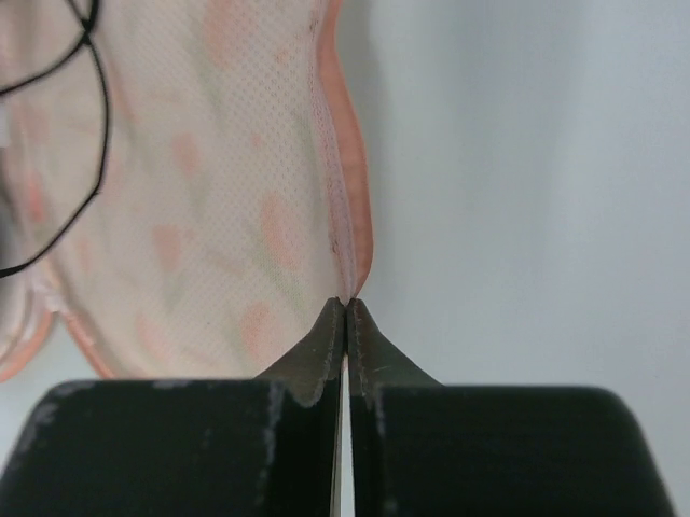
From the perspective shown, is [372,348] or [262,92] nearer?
[372,348]

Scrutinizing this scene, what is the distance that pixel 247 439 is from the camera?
3.1cm

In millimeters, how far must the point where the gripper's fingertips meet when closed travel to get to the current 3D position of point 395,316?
69

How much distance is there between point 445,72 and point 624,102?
0.075 metres

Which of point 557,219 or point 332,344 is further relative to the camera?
point 557,219

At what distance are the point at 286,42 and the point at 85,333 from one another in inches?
8.10

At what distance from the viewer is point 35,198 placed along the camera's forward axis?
235 millimetres

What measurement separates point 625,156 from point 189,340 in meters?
0.236

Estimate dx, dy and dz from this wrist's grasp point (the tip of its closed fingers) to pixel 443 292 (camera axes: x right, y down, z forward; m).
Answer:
(0.048, 0.000, 0.055)

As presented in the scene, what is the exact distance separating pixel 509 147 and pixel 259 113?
0.372 feet

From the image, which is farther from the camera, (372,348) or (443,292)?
(443,292)

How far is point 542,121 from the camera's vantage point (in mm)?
180

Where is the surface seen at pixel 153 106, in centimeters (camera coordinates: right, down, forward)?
(-9.5, -7.5, 20.6)

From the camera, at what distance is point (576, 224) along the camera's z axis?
187 mm

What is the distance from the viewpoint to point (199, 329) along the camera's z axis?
0.773 ft

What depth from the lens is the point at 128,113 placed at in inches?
8.31

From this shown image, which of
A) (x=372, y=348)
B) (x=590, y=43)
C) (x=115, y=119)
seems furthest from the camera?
(x=115, y=119)

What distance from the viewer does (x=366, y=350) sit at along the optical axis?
0.315ft

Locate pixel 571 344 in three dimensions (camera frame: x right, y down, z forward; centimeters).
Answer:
(10.7, 4.1, 19.8)

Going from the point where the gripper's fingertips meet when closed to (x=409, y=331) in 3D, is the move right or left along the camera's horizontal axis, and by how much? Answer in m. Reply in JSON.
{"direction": "right", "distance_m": 0.033}

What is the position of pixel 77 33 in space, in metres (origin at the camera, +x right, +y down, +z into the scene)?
(-0.132, -0.110, 0.206)

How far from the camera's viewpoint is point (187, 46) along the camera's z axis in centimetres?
19.2

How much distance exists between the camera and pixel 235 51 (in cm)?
18.7

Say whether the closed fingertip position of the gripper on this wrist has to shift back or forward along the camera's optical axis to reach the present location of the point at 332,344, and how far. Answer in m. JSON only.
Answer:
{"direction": "back", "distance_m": 0.048}

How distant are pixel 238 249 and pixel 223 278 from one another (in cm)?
1.9

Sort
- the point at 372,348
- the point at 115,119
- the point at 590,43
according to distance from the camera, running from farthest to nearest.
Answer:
the point at 115,119 > the point at 590,43 > the point at 372,348

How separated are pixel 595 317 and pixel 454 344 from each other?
0.066 m
